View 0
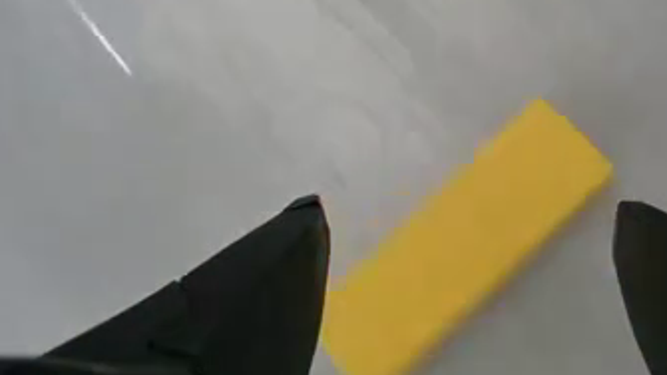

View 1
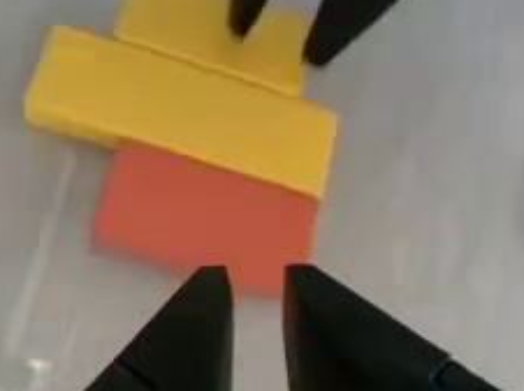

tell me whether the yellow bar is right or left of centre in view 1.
left

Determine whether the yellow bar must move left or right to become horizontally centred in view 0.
left

